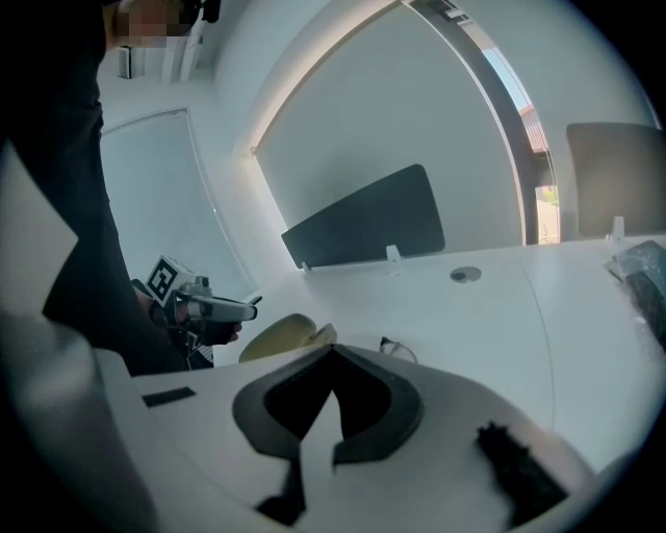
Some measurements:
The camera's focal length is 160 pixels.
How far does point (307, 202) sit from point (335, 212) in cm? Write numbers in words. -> Forty-one centimetres.
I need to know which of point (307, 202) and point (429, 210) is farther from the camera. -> Point (307, 202).
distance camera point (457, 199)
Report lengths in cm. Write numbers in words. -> Forty centimetres.
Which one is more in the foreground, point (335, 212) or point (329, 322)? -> Point (329, 322).
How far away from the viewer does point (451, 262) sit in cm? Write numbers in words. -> Thirty-four centimetres.
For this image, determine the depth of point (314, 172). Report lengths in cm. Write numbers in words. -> Seventy-four centimetres.
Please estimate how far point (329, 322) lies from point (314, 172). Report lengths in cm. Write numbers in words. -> Seventy-four centimetres.
